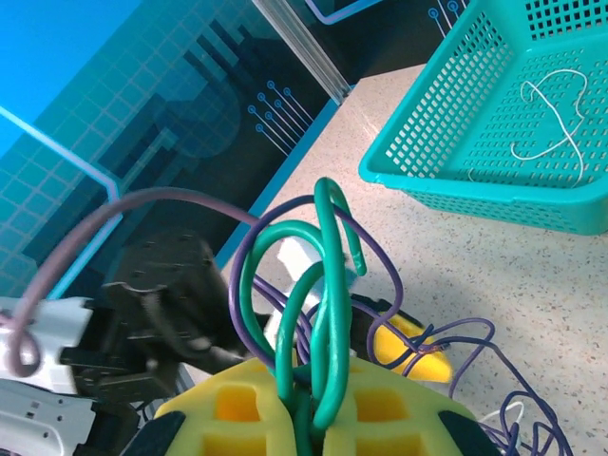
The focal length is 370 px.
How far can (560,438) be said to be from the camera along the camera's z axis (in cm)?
26.2

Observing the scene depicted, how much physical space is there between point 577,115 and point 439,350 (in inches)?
12.78

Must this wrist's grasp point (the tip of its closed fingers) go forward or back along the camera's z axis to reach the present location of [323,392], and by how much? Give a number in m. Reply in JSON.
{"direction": "back", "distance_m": 0.028}

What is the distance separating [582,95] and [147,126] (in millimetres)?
689

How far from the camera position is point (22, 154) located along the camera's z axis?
2.036ft

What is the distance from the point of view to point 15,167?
61.9cm

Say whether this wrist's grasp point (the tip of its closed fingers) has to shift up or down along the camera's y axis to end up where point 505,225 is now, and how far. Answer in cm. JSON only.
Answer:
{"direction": "up", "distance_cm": 4.1}

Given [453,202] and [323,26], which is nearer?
[453,202]

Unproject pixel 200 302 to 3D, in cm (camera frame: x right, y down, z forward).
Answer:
(-6.7, 4.5, 23.9)

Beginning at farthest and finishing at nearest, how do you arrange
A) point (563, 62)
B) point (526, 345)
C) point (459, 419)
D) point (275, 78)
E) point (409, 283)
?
1. point (275, 78)
2. point (563, 62)
3. point (409, 283)
4. point (526, 345)
5. point (459, 419)

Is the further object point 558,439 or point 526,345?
point 526,345

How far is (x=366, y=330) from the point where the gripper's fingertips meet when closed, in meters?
0.19

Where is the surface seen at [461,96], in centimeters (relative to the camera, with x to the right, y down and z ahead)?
(20.5, -17.8, 48.6)

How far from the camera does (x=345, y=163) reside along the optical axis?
676mm

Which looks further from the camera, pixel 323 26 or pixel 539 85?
pixel 323 26

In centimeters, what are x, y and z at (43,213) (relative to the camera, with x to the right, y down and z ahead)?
(-46.3, -3.3, 65.0)

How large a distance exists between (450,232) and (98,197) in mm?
618

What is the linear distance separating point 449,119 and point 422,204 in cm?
11.7

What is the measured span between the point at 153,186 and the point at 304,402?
2.454 feet

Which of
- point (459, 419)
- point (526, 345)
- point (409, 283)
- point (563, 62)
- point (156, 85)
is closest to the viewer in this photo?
point (459, 419)

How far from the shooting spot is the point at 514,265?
359mm

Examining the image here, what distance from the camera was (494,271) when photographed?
1.213 feet

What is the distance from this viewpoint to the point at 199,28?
0.73m

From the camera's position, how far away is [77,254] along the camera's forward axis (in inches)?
27.16

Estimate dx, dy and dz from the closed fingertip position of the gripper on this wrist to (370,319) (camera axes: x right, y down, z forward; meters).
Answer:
(0.046, 0.030, 0.178)

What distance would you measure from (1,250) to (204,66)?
49.9cm

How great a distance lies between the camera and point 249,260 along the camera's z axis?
7.6cm
